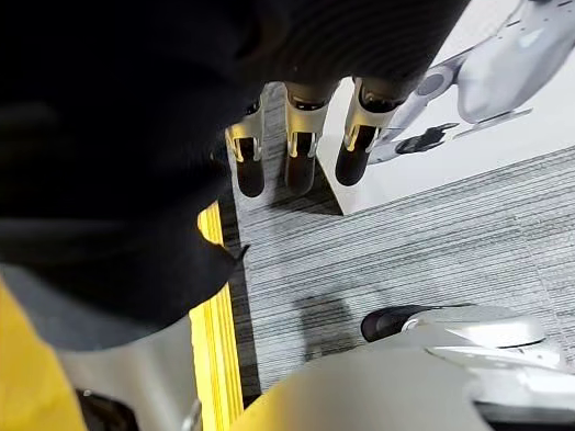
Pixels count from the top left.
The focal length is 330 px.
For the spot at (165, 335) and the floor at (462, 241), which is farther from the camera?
floor at (462, 241)
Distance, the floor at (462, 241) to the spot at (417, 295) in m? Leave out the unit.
0.11
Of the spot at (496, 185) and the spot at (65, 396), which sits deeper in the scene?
spot at (496, 185)
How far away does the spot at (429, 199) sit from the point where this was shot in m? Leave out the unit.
0.56
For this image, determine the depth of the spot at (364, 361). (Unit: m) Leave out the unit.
0.12
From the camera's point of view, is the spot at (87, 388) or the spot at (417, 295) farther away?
spot at (417, 295)
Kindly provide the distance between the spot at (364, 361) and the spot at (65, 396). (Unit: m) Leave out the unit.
0.42
